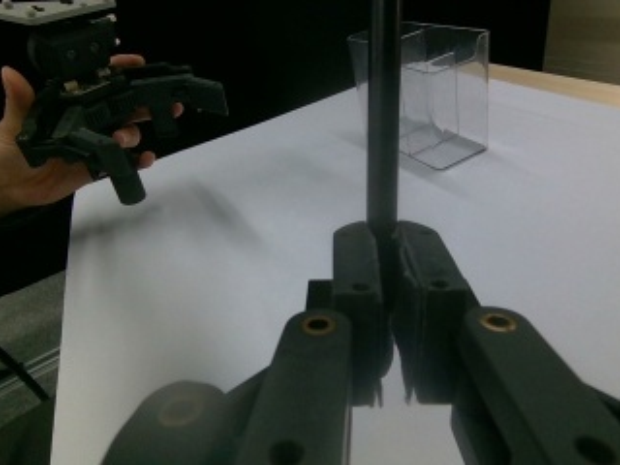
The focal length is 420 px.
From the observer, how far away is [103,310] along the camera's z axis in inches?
12.48

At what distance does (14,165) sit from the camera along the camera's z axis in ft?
1.133

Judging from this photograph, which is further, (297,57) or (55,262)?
(55,262)

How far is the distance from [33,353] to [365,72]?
1.516 meters

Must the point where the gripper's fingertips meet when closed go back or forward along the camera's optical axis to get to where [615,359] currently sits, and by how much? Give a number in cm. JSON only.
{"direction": "forward", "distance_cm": 7.2}

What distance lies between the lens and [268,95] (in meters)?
0.949

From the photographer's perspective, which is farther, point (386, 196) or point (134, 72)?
point (134, 72)

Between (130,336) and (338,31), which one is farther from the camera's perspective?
(338,31)

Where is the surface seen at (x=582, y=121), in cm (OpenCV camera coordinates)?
(24.5, -10.0, 35.7)

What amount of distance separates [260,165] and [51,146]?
203 mm

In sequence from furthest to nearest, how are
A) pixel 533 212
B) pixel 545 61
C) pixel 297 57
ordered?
pixel 545 61, pixel 297 57, pixel 533 212

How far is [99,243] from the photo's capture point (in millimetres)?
401

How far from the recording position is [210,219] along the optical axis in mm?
383

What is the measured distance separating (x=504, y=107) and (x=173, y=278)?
1.157ft

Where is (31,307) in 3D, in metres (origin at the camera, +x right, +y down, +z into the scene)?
(-1.028, 0.277, 1.647)

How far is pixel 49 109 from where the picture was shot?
0.307 meters

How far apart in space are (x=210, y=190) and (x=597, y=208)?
33.4cm

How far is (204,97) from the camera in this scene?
0.338 meters

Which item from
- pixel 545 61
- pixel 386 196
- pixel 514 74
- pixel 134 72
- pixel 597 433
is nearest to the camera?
pixel 597 433

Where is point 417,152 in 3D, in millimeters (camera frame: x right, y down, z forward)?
(95, -71, 365)

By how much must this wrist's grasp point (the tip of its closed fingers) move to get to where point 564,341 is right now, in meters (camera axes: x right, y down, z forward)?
(0.107, 0.048, 0.086)

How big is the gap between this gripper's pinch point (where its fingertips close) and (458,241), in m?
0.184

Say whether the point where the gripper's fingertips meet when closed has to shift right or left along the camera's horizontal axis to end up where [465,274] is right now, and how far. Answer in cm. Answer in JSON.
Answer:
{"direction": "right", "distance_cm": 7.8}

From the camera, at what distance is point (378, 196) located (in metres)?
0.083

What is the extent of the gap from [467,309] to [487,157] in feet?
1.033

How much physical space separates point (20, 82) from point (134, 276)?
15.6 centimetres

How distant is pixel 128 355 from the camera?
0.891ft
